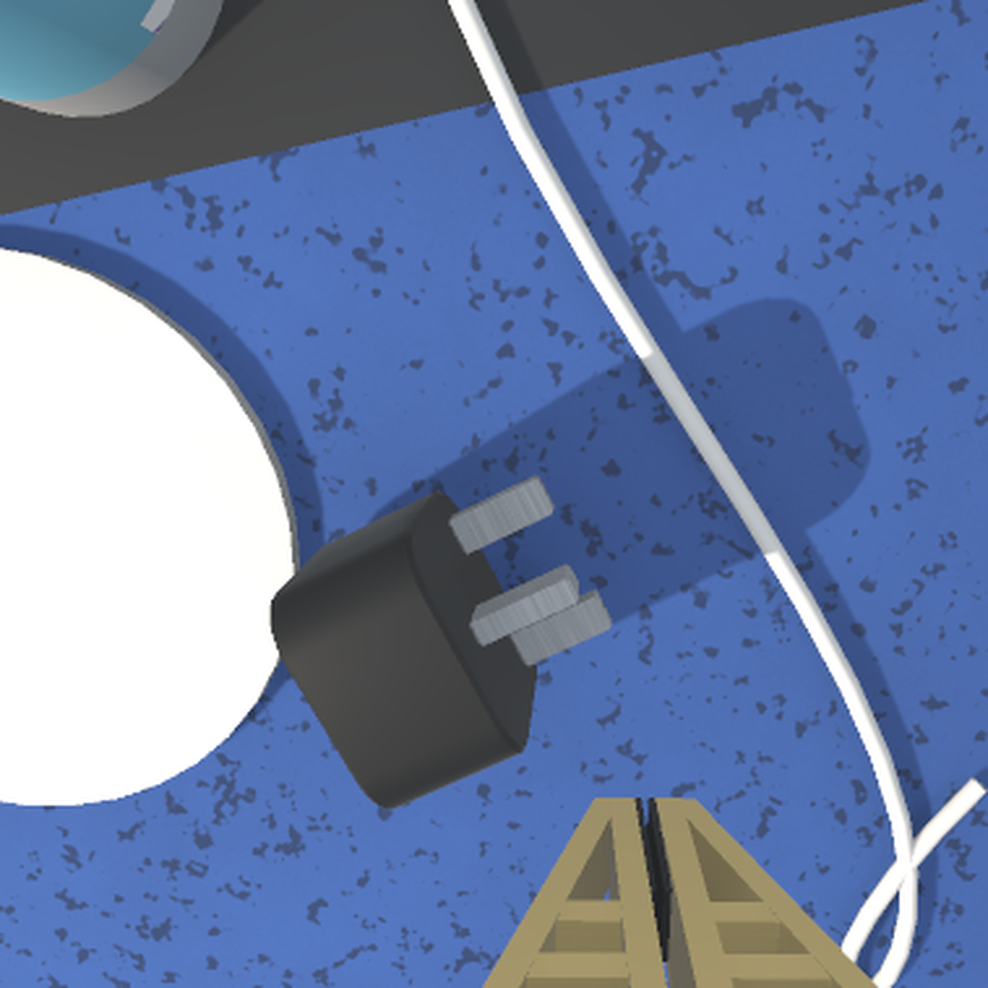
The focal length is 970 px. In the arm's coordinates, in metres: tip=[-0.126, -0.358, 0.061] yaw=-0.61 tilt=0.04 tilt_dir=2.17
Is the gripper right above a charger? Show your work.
Charger: pixel (426, 642)
Spot straight below the gripper: (622, 604)
Offset right in the picture ≈ -0.028 m
Offset up in the picture ≈ 0.009 m, after correcting for the viewing angle (in raw pixels, the point is below the landing spot)
Picture right, in the arm's axes = (cos(yaw), sin(yaw)) = (cos(-0.61), sin(-0.61)) = (0.820, -0.573)
Picture up, in the arm's axes = (-sin(yaw), cos(yaw)) = (0.573, 0.820)
Move = offset right * picture right + offset up * picture up = -0.028 * (0.820, -0.573) + 0.009 * (0.573, 0.820) = (-0.018, 0.023) m
Goal = tip + move = (-0.126, -0.358) + (-0.018, 0.023) = (-0.144, -0.335) m
Distance to move = sqrt((-0.018)^2 + 0.023^2) = 0.029 m
Lined up (within 0.02 m)? 0.029 >= 0.02, so no
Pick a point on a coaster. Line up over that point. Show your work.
Coaster: pixel (9, 525)
Spot straight below the gripper: (622, 604)
Offset right in the picture ≈ -0.108 m
Offset up in the picture ≈ 0.013 m
Picture right, in the arm's axes = (cos(yaw), sin(yaw)) = (cos(-0.61), sin(-0.61)) = (0.820, -0.573)
Picture up, in the arm's axes = (-sin(yaw), cos(yaw)) = (0.573, 0.820)
Move = offset right * picture right + offset up * picture up = -0.108 * (0.820, -0.573) + 0.013 * (0.573, 0.820) = (-0.081, 0.073) m
Goal = tip + move = (-0.126, -0.358) + (-0.081, 0.073) = (-0.207, -0.285) m
Distance to move = sqrt((-0.081)^2 + 0.073^2) = 0.109 m
Lined up to begin with (within 0.02 m)? 0.109 >= 0.02, so no
